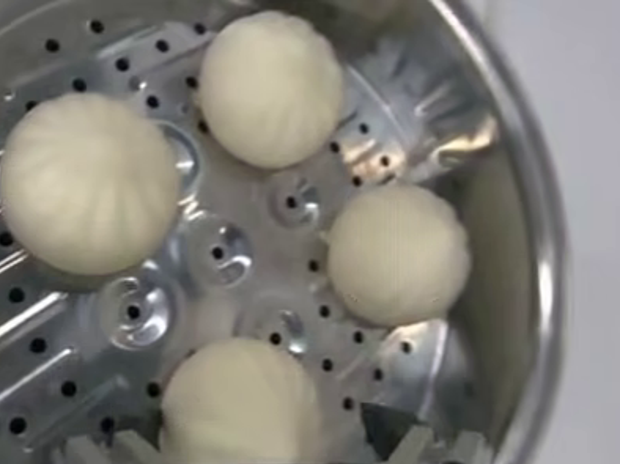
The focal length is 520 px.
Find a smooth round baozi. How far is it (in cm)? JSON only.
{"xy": [88, 173], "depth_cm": 19.9}
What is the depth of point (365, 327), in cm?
27.7
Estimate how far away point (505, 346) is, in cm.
25.0
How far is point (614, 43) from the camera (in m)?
0.435
